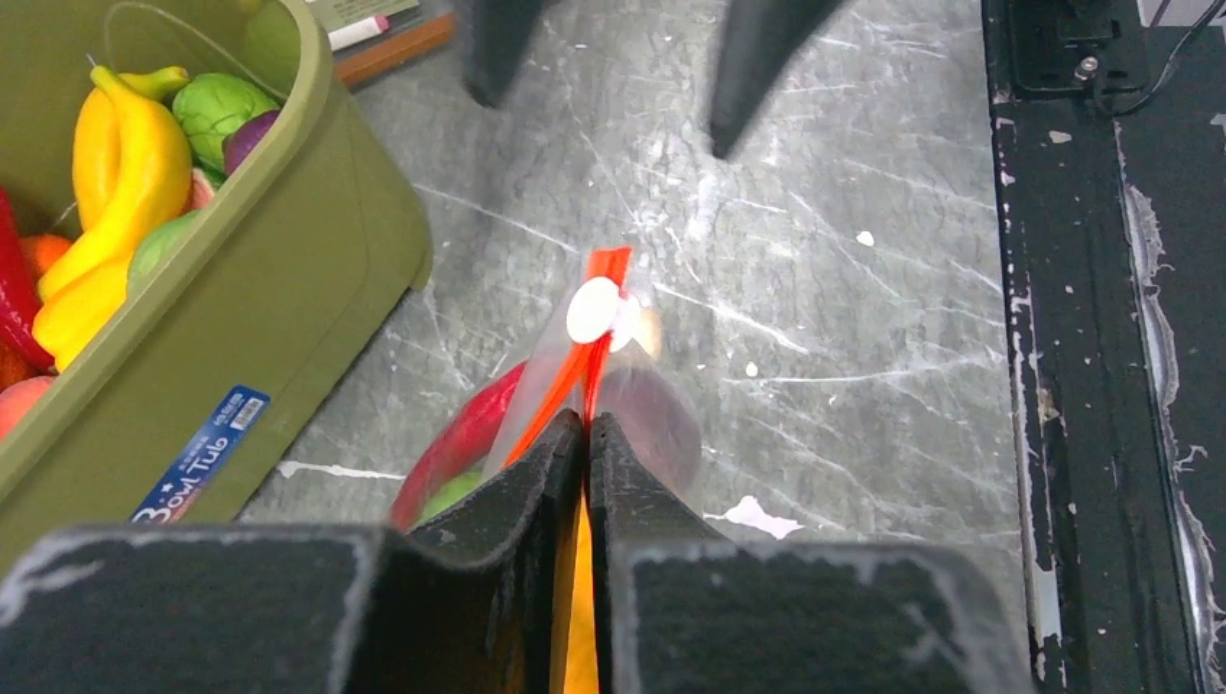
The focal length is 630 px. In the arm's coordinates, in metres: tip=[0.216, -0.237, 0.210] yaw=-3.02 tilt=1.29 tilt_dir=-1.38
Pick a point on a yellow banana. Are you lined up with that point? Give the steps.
Yellow banana: pixel (96, 138)
Where the gripper would land, going straight down: (686, 527)
Offset right in the picture ~ -0.360 m
Offset up in the picture ~ 0.236 m
Picture right, in the arm's axes = (cos(yaw), sin(yaw)) = (cos(-3.02), sin(-3.02)) = (-0.993, -0.121)
Picture up, in the arm's axes = (-sin(yaw), cos(yaw)) = (0.121, -0.993)
Move = offset right * picture right + offset up * picture up = -0.360 * (-0.993, -0.121) + 0.236 * (0.121, -0.993) = (0.386, -0.191) m
New position = tip + move = (0.216, -0.237) + (0.386, -0.191) = (0.602, -0.428) m
Distance to move = sqrt(0.386**2 + (-0.191)**2) = 0.431 m
Lined up (within 0.02 m)? 0.431 >= 0.02, so no
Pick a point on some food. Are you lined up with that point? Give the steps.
Food: pixel (219, 101)
Where the gripper would land, going straight down: (686, 527)
Offset right in the picture ~ -0.285 m
Offset up in the picture ~ 0.264 m
Picture right, in the arm's axes = (cos(yaw), sin(yaw)) = (cos(-3.02), sin(-3.02)) = (-0.993, -0.121)
Picture up, in the arm's axes = (-sin(yaw), cos(yaw)) = (0.121, -0.993)
Move = offset right * picture right + offset up * picture up = -0.285 * (-0.993, -0.121) + 0.264 * (0.121, -0.993) = (0.315, -0.228) m
New position = tip + move = (0.216, -0.237) + (0.315, -0.228) = (0.531, -0.465) m
Distance to move = sqrt(0.315**2 + (-0.228)**2) = 0.389 m
Lined up (within 0.02 m)? 0.389 >= 0.02, so no
